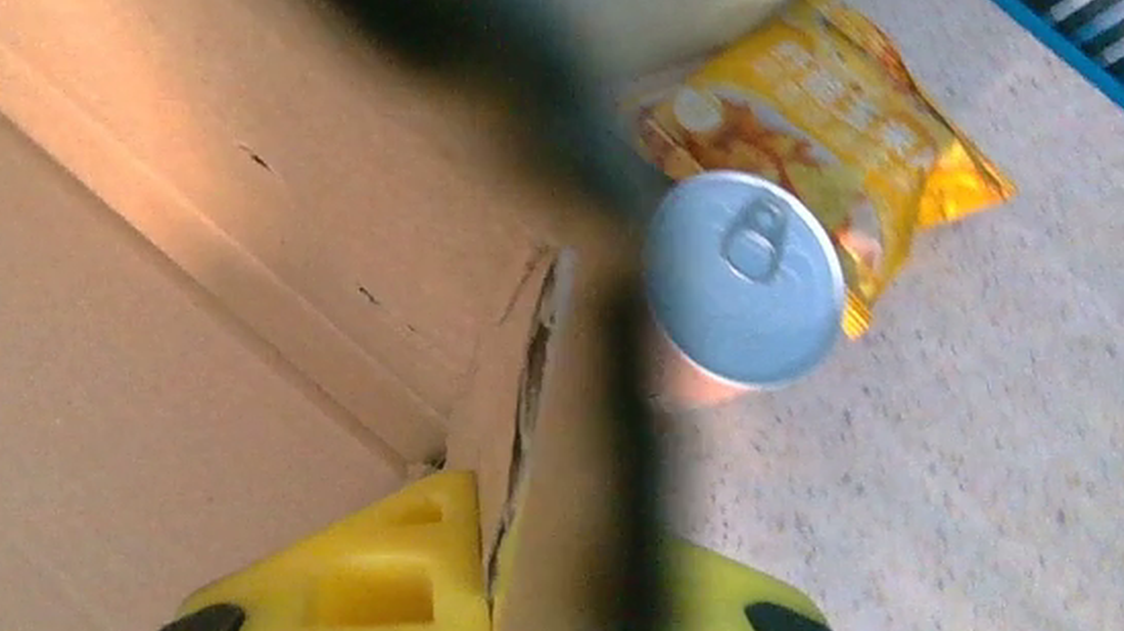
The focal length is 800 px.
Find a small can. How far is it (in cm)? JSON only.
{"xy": [742, 264], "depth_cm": 27.0}
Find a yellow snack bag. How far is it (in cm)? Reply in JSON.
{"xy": [810, 105], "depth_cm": 34.0}
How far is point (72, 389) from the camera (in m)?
0.263
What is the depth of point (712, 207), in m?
0.276
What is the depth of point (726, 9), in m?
0.322
